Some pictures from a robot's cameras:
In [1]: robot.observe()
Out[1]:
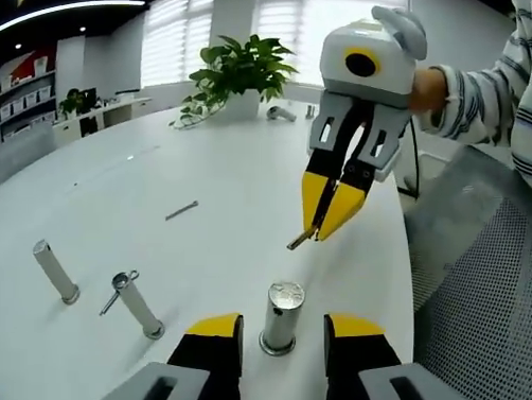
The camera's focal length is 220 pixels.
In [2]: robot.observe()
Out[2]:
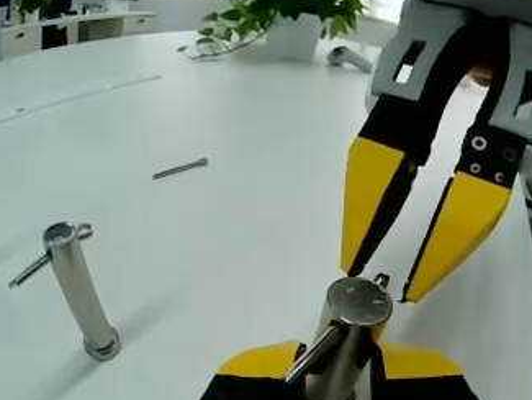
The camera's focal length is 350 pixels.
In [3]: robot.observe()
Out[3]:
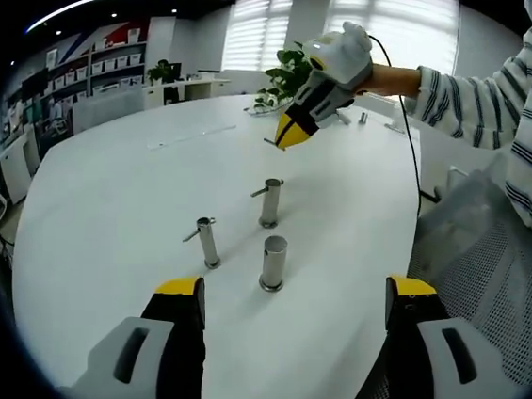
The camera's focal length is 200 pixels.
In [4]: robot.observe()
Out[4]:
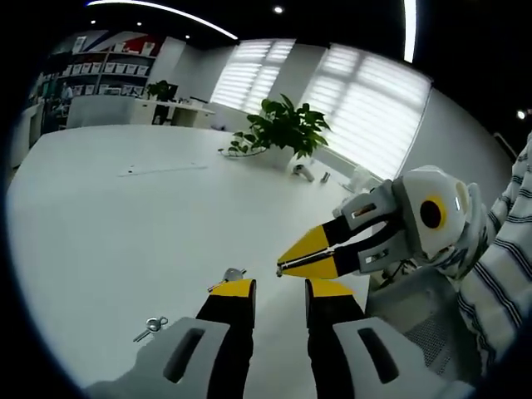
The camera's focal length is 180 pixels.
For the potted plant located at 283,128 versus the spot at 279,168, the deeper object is the spot at 279,168.
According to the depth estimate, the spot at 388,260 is 5.4 inches from the camera.
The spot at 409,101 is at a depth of 63.3 inches.
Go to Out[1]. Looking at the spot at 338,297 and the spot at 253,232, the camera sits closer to the spot at 338,297.
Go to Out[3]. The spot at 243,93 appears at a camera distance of 133.8 inches.
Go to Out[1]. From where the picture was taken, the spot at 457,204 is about 8.9 inches away.
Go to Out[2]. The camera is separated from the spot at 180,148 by 12.6 inches.
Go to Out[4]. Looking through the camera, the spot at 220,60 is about 124.3 inches away.
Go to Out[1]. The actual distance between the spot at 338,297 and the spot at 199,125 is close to 29.1 inches.
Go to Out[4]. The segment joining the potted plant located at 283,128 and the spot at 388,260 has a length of 29.2 inches.
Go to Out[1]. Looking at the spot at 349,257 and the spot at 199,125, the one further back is the spot at 199,125.
